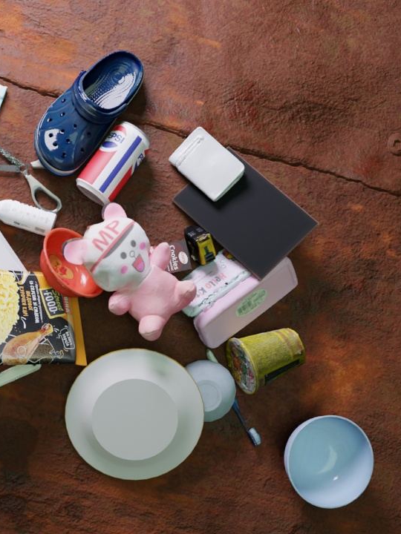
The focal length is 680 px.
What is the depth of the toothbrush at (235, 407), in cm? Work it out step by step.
Edges: (206, 350), (259, 445)
Real size across the line of sight ≈ 18.8 cm
Size in the image = √((259 - 206)² + (445 - 350)²) = 109 px
Distance = focal length · real size / size in the image = 680 · 18.8 / 109 = 117.3 cm
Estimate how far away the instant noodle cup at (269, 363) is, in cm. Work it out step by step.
Edges: (228, 367), (305, 353)
Real size across the line of sight ≈ 13.2 cm
Size in the image = √((305 - 228)² + (367 - 353)²) = 78 px
Distance = focal length · real size / size in the image = 680 · 13.2 / 78 = 115.1 cm
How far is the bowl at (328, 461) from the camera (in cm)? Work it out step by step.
Edges: (328, 415), (328, 509)
Real size across the line of sight ≈ 15.9 cm
Size in the image = 509 - 415 = 94 px
Distance = focal length · real size / size in the image = 680 · 15.9 / 94 = 115.0 cm
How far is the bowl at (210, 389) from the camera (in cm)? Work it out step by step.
Edges: (198, 360), (219, 418)
Real size across the line of sight ≈ 10.5 cm
Size in the image = √((219 - 198)² + (418 - 360)²) = 62 px
Distance = focal length · real size / size in the image = 680 · 10.5 / 62 = 115.2 cm
